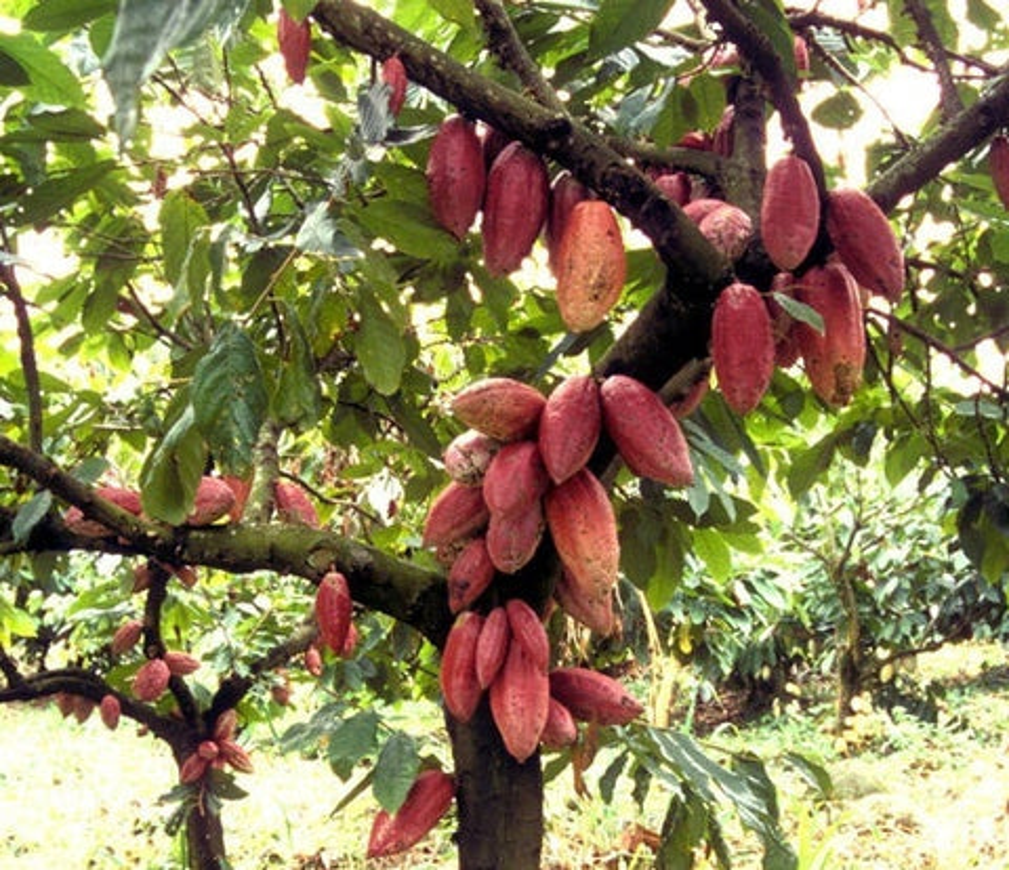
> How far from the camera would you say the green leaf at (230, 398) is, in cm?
Around 203.5 centimetres.
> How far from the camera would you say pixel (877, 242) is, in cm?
Around 207.0 centimetres.
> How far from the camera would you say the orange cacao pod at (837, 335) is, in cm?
Around 210.5 centimetres.
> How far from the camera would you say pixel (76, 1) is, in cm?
Around 213.3 centimetres.
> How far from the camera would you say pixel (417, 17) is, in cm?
Around 259.2 centimetres.
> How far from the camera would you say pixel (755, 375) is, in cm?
Around 204.4 centimetres.
